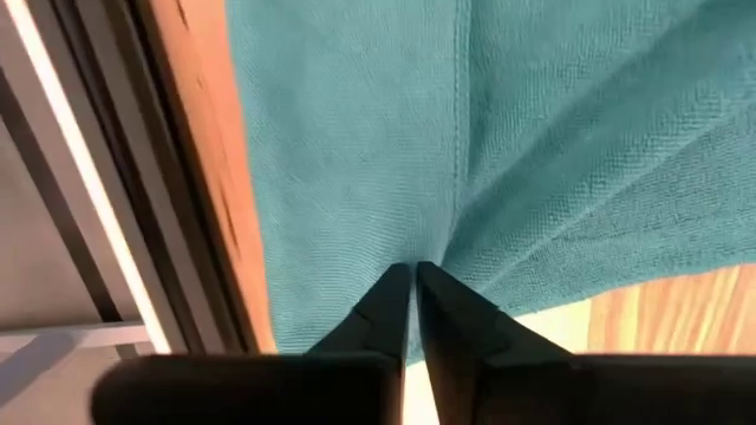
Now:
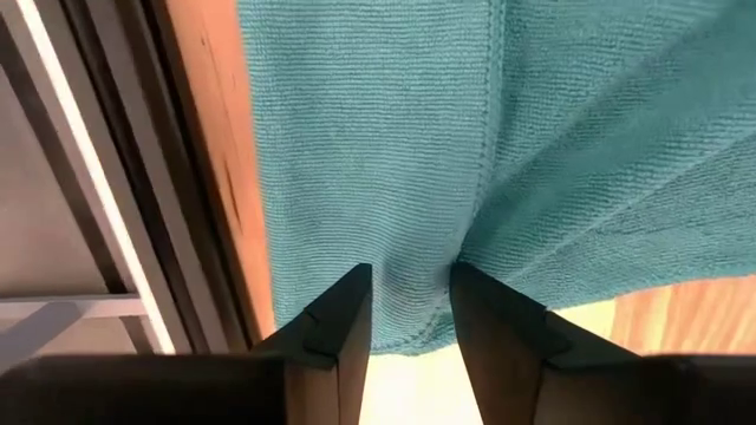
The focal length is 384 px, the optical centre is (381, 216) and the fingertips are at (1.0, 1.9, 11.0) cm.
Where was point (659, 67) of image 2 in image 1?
[608, 92]
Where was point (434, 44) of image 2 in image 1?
[406, 78]
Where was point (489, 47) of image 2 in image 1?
[456, 80]
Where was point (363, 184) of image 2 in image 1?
[352, 206]
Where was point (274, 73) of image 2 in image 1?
[266, 111]
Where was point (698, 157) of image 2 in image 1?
[642, 169]
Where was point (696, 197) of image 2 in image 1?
[650, 204]
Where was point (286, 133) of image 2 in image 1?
[279, 163]
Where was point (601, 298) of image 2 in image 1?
[574, 299]
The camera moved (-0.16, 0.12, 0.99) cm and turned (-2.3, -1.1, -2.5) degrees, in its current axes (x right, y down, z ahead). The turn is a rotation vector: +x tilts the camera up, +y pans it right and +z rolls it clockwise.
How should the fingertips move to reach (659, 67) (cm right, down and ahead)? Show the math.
Same point in image 1: (608, 92)
Lens distortion: small
Corrected for the turn = (608, 92) rotated by (2.3, 1.1, 2.5) degrees = (627, 84)
Disparity in x = 627 - 659 = -32 px
Pixels from centre = 627 - 381 = 246 px
Depth = (focal length * move right - pixels from centre * move ahead) / disparity = (384 * (-0.16) - 246 * 0.99) / (-32) = (-61.44 - 243.54) / (-32) = -304.98 / (-32) = 9.5 cm
Right of the camera = (x - centre x) * depth / focal length = (659 - 381) * 9.5 / 384 = 6.9 cm
Down from the camera = (y - centre y) * depth / focal length = (67 - 216) * 9.5 / 384 = -3.7 cm
Offset = (right, down, depth) - fingertips = (6.9, -3.7, 9.5) - (1.0, 1.9, 11.0) = (5.9, -5.6, -1.5) cm
Would closing now pinch that exact spot? no
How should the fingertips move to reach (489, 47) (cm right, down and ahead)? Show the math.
Same point in image 1: (456, 80)
Lens distortion: small
Corrected for the turn = (456, 80) rotated by (2.3, 1.1, 2.5) degrees = (471, 65)
Disparity in x = 471 - 489 = -18 px
Pixels from centre = 471 - 381 = 90 px
Depth = (focal length * move right - pixels from centre * move ahead) / disparity = (384 * (-0.16) - 90 * 0.99) / (-18) = (-61.44 - 89.1) / (-18) = -150.54 / (-18) = 8.4 cm
Right of the camera = (x - centre x) * depth / focal length = (489 - 381) * 8.4 / 384 = 2.4 cm
Down from the camera = (y - centre y) * depth / focal length = (47 - 216) * 8.4 / 384 = -3.7 cm
Offset = (right, down, depth) - fingertips = (2.4, -3.7, 8.4) - (1.0, 1.9, 11.0) = (1.4, -5.6, -2.6) cm
Would closing now pinch that exact spot? no
